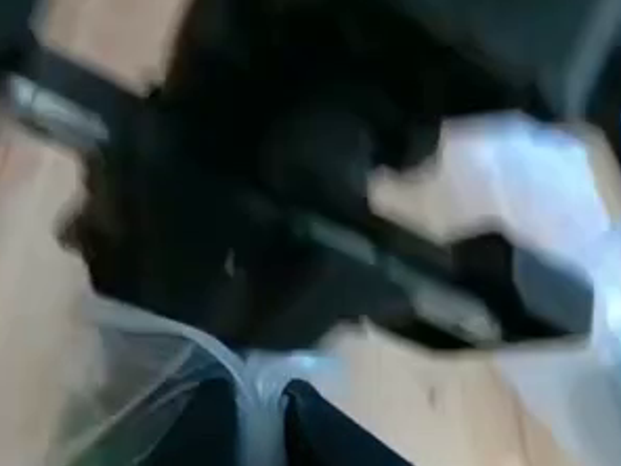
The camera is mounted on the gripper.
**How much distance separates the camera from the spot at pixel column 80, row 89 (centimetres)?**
13.3

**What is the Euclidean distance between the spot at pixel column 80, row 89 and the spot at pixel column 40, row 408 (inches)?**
6.6

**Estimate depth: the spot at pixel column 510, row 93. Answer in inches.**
5.0

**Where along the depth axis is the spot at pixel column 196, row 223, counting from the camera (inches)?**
5.2

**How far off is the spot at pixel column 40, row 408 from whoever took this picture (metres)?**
0.254

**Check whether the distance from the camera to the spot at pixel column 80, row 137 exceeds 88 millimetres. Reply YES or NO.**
YES.

